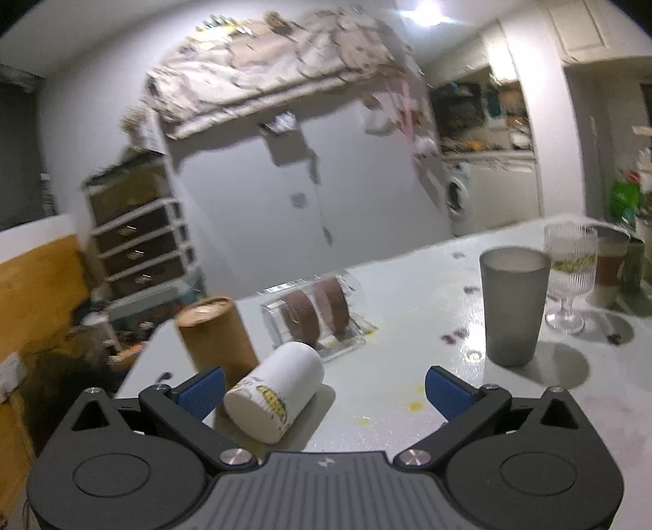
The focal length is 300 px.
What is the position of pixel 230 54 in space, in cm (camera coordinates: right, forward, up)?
(-37.4, 87.6, 96.5)

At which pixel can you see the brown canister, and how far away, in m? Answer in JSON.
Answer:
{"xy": [216, 341], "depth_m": 0.277}

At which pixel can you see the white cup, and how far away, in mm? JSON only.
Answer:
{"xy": [274, 394], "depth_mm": 252}

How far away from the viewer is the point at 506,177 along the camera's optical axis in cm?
201.8

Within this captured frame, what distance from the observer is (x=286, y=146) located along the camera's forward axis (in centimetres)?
108.3

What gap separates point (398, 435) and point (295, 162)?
1.104 metres

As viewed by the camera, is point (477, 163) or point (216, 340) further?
point (477, 163)

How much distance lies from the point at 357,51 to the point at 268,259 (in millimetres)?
965

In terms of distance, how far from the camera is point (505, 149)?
2295mm

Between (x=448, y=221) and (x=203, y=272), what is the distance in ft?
3.657

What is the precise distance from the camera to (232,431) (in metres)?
0.289

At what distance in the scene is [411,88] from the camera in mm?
1041

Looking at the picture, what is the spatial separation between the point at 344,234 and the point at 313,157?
34.5 centimetres

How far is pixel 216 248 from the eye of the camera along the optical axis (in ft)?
3.874

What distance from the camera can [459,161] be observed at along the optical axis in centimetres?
256.9

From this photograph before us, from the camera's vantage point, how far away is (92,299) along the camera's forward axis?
1009 mm

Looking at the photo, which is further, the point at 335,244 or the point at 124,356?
the point at 335,244

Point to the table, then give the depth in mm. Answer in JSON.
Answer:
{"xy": [408, 285], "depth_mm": 521}

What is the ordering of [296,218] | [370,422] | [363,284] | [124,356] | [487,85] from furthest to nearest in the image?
1. [487,85]
2. [296,218]
3. [124,356]
4. [363,284]
5. [370,422]

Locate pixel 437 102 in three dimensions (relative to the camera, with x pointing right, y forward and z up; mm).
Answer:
(1226, 2666, 2140)
